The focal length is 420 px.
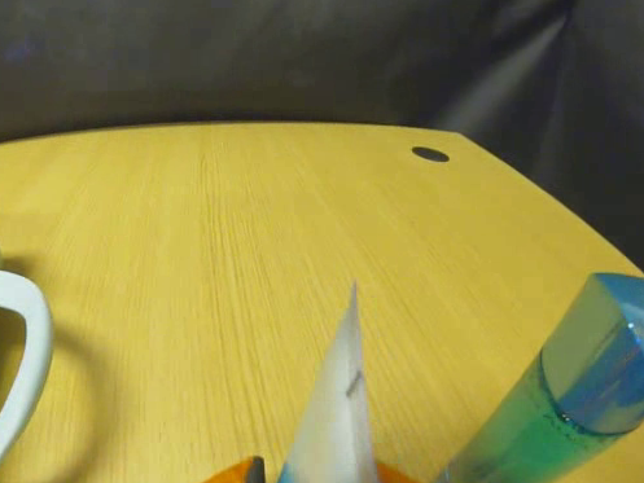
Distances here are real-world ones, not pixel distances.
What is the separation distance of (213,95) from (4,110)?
0.323m

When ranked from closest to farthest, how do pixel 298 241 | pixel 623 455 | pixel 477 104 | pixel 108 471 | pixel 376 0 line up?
pixel 108 471 → pixel 623 455 → pixel 298 241 → pixel 376 0 → pixel 477 104

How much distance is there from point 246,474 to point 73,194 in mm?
366

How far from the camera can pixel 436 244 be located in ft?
1.131

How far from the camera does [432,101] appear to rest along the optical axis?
650mm

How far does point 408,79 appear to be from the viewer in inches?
24.29

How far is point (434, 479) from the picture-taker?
15.3 centimetres

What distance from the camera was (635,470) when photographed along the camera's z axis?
160 millimetres

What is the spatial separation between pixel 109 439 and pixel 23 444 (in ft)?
0.160

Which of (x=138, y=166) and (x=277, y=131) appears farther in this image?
(x=277, y=131)

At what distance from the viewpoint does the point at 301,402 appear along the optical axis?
19.2cm

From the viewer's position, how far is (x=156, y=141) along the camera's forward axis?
49.9cm

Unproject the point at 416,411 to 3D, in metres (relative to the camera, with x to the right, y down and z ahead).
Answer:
(0.050, 0.098, 0.194)

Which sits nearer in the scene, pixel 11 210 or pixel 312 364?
pixel 312 364

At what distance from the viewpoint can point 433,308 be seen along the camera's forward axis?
269 millimetres

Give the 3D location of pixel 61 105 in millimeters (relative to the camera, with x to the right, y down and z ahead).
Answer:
(-370, -240, 488)

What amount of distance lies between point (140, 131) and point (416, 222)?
40.9cm

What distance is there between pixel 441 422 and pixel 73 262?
0.916ft

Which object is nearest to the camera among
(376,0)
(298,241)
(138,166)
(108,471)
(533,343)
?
(108,471)

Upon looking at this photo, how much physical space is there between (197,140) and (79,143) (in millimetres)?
174

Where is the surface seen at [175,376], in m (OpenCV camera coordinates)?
(-0.077, 0.078, 0.197)

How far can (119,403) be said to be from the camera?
0.176 meters

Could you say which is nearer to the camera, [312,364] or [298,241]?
[312,364]
